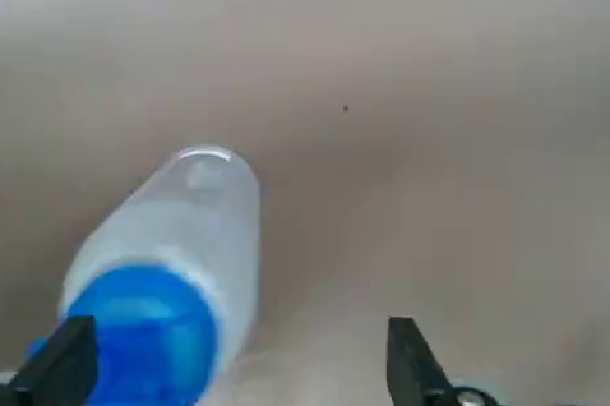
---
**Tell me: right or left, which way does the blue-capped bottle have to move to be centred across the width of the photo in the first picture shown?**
right

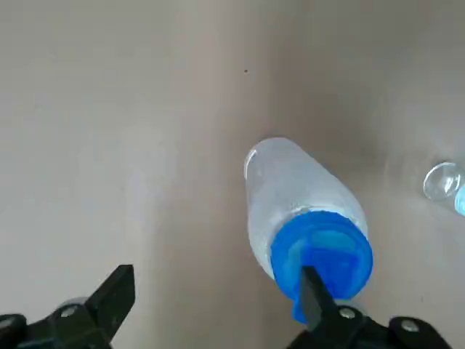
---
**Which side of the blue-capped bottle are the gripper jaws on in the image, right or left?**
left

